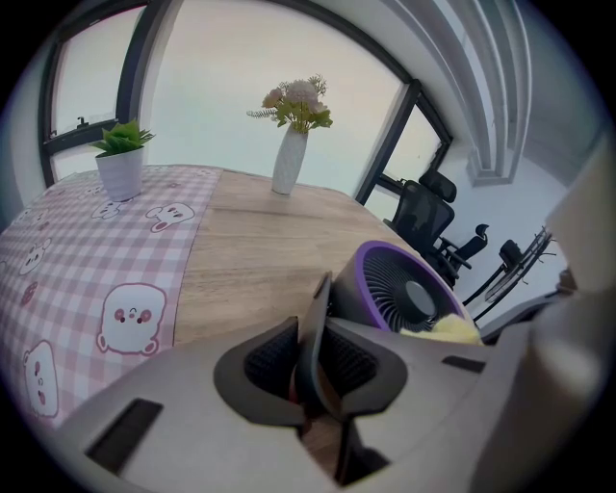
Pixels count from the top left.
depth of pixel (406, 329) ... 10.7 centimetres.
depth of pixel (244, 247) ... 19.9 centimetres.
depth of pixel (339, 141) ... 88.3 centimetres.
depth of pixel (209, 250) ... 17.2 centimetres.
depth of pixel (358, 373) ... 6.3 centimetres.
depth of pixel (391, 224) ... 87.6 centimetres.
